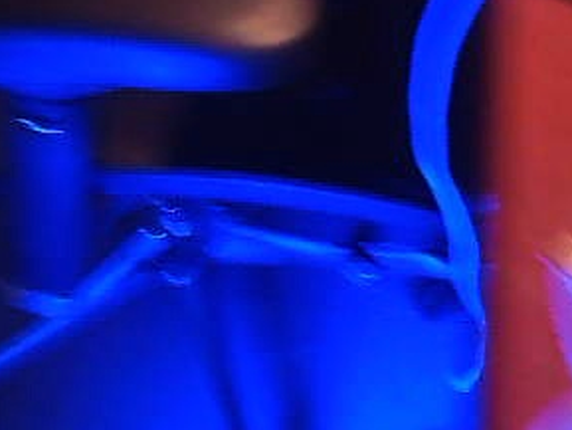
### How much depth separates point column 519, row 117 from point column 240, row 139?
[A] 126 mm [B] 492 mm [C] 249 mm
[C]

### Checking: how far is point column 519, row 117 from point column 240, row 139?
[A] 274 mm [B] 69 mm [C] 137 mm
[A]

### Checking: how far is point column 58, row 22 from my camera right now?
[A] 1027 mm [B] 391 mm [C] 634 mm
[B]

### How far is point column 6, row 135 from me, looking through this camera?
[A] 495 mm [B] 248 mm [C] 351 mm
[A]

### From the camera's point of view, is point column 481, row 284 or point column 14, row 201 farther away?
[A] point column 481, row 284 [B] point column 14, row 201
[B]

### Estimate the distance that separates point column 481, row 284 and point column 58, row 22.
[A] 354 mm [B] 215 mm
[B]

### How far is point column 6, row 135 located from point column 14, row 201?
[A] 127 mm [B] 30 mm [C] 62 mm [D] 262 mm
[C]

